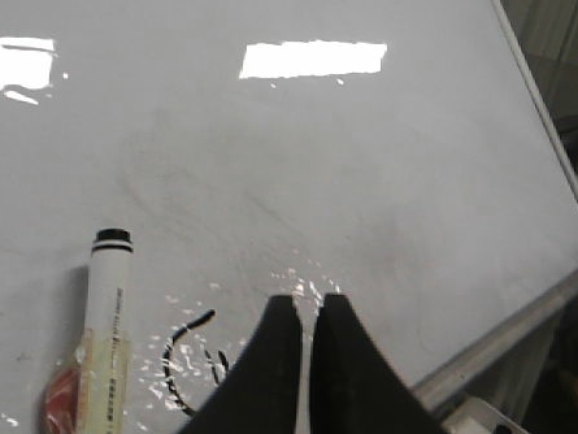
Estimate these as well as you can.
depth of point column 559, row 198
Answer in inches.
The distance between the lens and point column 559, row 198 is 25.7 inches.
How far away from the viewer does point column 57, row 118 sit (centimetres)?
The z-distance from the camera to point column 57, row 118 is 28.4 centimetres.
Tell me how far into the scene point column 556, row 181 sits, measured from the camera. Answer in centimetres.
The estimated depth of point column 556, row 181 from the camera is 66.2 centimetres.
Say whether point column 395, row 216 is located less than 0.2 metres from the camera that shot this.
no
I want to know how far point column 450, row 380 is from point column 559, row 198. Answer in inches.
The 3D distance between point column 450, row 380 and point column 559, row 198 comes to 12.4 inches.
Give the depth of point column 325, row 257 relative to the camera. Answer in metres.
The range from the camera to point column 325, row 257 is 0.380 metres.
